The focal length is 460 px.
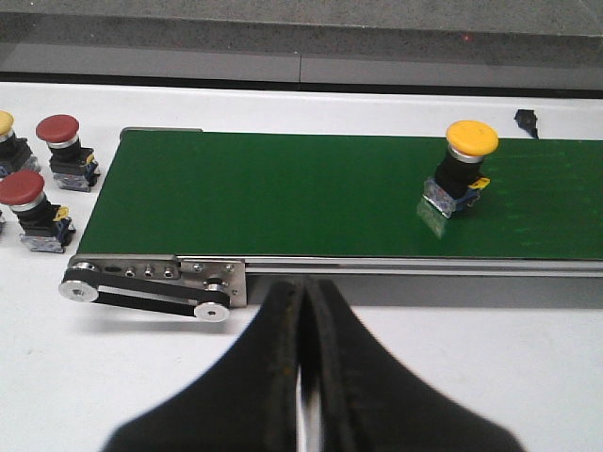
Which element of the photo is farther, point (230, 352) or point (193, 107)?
point (193, 107)

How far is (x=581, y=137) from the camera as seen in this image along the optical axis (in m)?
0.58

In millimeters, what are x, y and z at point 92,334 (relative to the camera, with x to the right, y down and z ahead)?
(-169, 105, 376)

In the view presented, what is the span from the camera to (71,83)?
0.61 m

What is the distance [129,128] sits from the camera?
449 mm

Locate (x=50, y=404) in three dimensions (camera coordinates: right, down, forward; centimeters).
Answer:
(-18.3, 14.5, 33.8)

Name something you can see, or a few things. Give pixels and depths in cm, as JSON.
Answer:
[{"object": "yellow button", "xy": [462, 169], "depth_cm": 35.9}, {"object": "yellow cap", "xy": [4, 122], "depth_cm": 43.7}]

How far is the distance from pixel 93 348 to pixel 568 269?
0.38 m

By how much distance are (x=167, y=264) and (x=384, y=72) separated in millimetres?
399

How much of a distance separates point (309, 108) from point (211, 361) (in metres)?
0.35

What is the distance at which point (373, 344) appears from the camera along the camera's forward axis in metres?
0.08

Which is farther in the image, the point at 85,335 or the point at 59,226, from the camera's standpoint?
the point at 59,226

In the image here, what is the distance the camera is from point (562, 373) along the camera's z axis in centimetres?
37.3

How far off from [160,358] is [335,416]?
335mm

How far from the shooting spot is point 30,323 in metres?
0.38

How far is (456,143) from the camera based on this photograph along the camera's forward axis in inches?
13.58

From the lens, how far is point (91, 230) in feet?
1.19

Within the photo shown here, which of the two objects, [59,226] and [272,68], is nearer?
[59,226]
